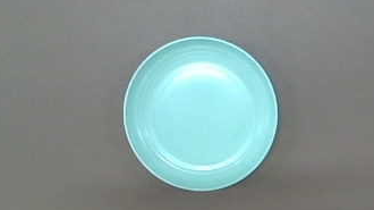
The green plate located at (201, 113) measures 199 millimetres across.
